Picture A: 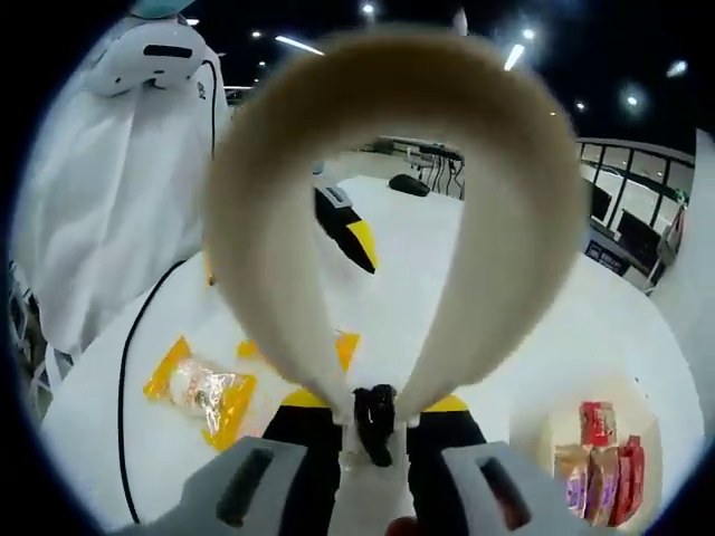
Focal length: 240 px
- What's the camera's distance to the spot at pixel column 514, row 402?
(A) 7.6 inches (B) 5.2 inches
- (B) 5.2 inches
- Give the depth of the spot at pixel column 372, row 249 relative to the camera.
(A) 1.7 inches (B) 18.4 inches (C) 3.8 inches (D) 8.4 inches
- (D) 8.4 inches
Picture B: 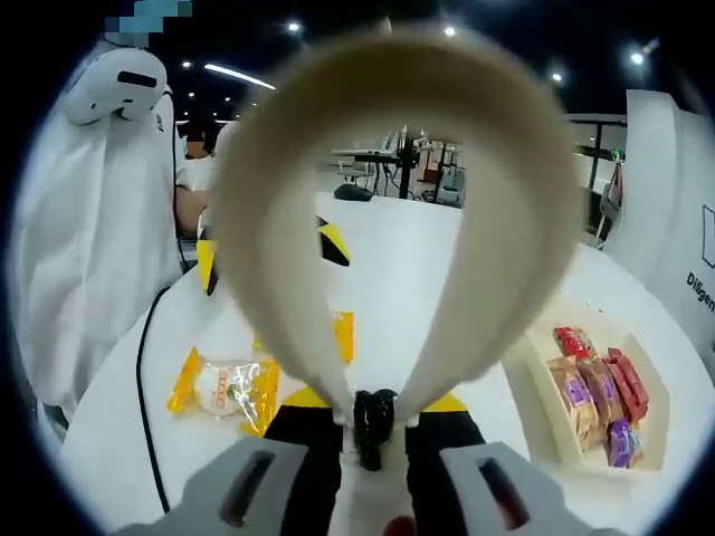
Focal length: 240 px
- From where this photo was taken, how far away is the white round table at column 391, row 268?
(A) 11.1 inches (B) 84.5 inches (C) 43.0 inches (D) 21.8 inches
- (A) 11.1 inches
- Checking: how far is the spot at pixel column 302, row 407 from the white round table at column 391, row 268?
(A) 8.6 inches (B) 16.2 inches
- (A) 8.6 inches
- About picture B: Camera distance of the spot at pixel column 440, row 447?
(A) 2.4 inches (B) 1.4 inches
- (A) 2.4 inches
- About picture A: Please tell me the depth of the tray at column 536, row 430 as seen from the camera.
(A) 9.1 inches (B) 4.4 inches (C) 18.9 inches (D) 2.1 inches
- (B) 4.4 inches
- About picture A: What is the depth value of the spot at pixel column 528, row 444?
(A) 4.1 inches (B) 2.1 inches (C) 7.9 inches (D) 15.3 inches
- (A) 4.1 inches
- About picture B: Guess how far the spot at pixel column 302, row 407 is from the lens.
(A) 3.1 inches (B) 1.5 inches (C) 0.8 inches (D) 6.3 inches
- (A) 3.1 inches
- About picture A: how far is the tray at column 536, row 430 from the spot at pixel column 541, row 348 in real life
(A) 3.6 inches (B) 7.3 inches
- (A) 3.6 inches
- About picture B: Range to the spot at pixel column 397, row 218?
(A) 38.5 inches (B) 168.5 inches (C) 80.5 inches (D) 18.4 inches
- (D) 18.4 inches
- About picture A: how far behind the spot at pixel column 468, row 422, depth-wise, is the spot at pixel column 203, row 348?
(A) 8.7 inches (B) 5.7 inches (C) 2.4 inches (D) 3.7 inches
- (C) 2.4 inches
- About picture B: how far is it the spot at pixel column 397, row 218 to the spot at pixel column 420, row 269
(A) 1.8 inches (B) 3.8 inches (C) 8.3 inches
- (C) 8.3 inches
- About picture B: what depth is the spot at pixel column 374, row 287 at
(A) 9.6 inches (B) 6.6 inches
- (A) 9.6 inches
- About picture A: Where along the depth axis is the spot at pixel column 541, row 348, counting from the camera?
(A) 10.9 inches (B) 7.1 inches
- (B) 7.1 inches
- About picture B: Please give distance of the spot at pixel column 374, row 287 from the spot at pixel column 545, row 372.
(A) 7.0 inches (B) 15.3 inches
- (A) 7.0 inches
